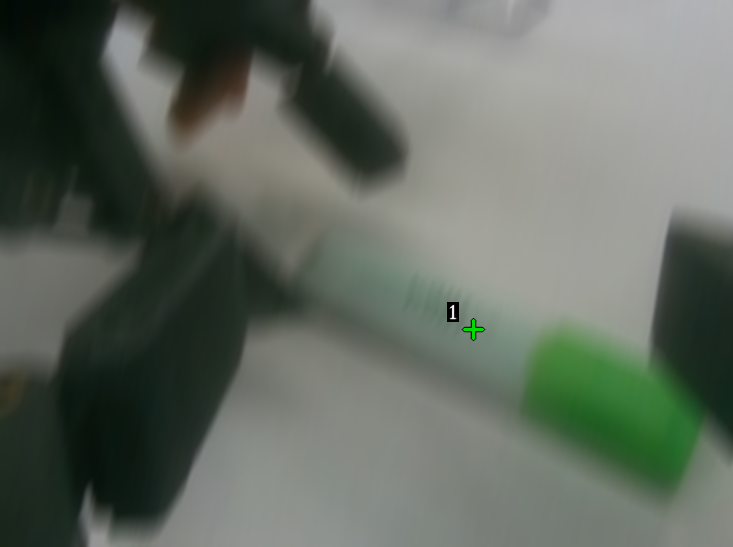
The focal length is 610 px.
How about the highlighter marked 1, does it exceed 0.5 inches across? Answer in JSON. {"value": true}
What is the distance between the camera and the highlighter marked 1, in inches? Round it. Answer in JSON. {"value_in": 7}
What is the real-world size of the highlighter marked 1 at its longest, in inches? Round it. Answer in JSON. {"value_in": 5}
